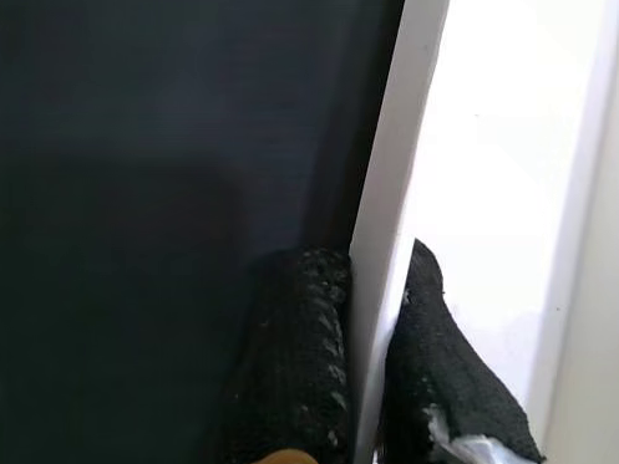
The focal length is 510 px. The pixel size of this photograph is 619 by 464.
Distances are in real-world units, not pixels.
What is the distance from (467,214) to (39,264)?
0.307 feet

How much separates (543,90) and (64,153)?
0.364 ft

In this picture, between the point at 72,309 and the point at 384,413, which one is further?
the point at 72,309

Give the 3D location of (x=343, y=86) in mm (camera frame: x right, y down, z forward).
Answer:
(7, -29, 102)

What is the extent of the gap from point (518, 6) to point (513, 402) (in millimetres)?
97

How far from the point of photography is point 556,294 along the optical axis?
0.133 metres

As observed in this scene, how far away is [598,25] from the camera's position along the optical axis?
5.18 inches

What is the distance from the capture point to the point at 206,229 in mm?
100

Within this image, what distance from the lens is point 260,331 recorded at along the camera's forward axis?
0.220 ft

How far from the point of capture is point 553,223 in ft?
0.425

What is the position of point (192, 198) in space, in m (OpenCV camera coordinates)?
(-0.023, -0.006, 0.099)

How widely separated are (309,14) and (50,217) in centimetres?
6.5

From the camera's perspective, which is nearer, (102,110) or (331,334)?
(331,334)

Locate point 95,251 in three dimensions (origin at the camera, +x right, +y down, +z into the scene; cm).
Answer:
(-4.2, 0.4, 9.7)

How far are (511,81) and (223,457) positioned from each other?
0.106 m

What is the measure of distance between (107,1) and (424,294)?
7.8 centimetres

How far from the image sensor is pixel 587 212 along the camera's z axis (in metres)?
0.133

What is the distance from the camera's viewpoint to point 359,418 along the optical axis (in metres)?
0.070

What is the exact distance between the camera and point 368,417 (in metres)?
0.069

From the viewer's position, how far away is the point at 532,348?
135 mm
